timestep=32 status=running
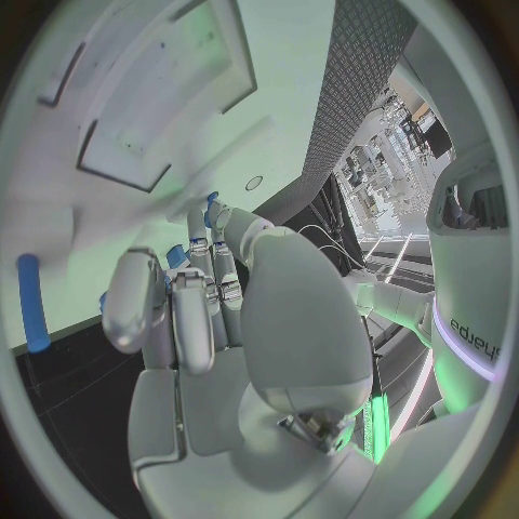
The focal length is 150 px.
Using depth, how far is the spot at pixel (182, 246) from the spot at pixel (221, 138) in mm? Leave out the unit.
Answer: 133
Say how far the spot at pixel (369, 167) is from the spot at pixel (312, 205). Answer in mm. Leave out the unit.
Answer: 3132
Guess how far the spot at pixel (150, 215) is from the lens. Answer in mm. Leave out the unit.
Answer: 98
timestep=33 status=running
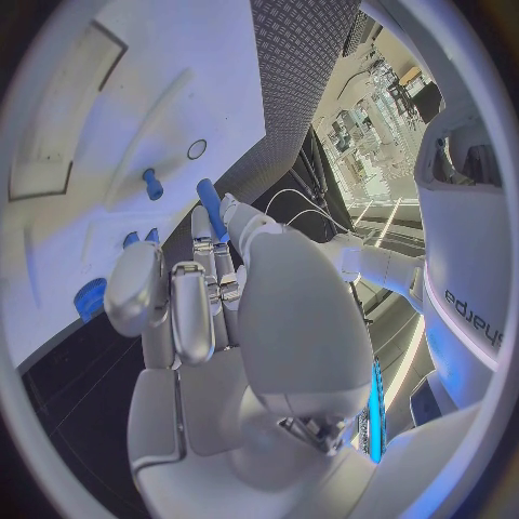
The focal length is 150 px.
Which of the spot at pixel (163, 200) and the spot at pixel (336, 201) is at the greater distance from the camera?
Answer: spot at pixel (336, 201)
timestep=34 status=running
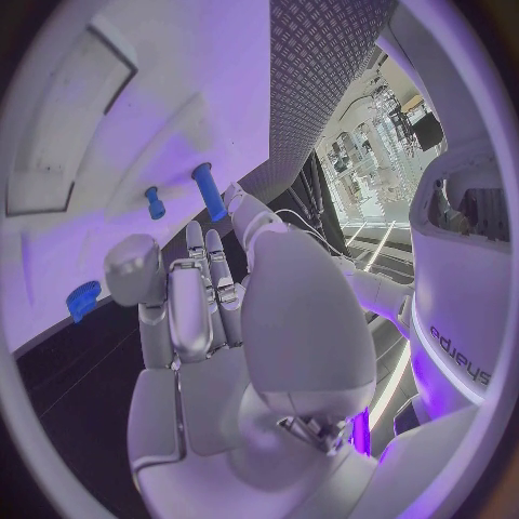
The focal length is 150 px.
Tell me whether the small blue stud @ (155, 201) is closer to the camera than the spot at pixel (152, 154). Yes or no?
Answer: No.
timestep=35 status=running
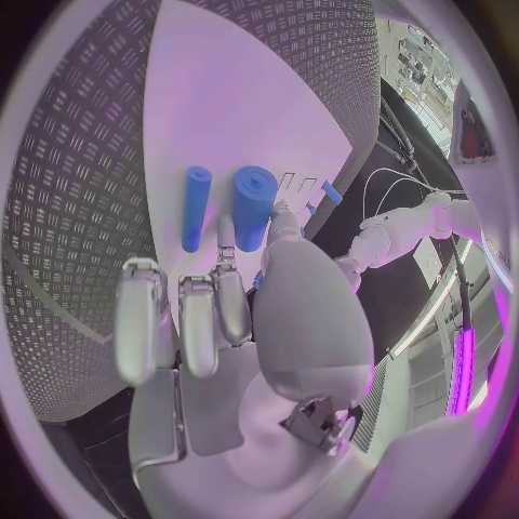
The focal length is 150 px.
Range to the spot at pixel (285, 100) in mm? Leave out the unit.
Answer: 83
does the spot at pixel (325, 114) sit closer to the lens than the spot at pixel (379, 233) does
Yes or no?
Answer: Yes.
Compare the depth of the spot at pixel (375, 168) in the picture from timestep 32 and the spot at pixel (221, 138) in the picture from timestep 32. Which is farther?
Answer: spot at pixel (375, 168) in the picture from timestep 32
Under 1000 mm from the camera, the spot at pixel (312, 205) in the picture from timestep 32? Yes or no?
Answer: Yes.
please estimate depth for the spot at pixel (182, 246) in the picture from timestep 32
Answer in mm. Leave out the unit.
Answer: 180
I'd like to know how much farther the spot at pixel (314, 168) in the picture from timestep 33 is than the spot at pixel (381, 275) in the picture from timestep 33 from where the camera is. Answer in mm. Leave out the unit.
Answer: 272
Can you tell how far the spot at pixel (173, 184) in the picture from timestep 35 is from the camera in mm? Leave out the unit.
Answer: 75
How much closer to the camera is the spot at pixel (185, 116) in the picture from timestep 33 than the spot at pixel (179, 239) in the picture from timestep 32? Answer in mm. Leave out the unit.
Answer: 75
